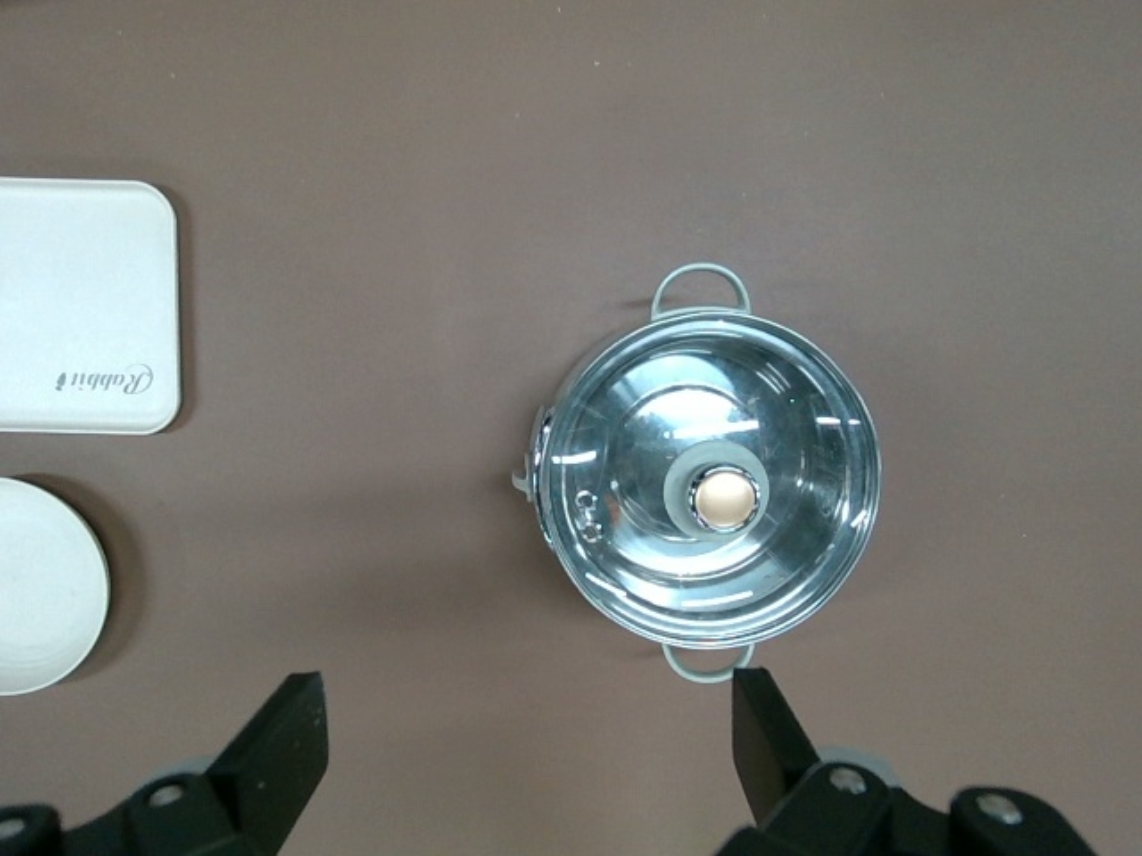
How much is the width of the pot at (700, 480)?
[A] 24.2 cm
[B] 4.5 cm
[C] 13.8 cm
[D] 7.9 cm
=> A
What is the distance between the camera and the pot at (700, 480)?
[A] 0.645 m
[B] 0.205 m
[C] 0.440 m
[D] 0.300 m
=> C
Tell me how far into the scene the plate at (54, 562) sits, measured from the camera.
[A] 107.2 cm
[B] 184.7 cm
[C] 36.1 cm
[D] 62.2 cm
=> D
